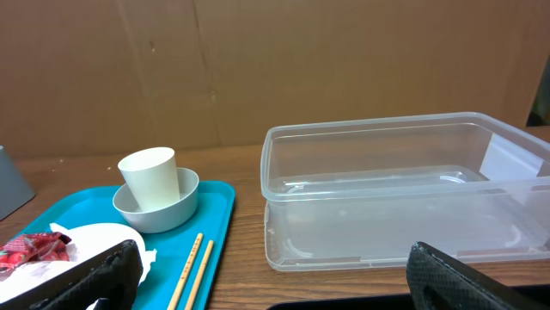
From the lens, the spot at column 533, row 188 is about 25.5 centimetres away.
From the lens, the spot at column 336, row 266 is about 30.7 centimetres away.
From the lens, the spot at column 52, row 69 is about 59.9 centimetres away.
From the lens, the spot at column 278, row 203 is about 27.0 centimetres away.
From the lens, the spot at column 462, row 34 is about 52.2 centimetres away.
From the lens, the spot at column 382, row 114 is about 59.9 centimetres away.
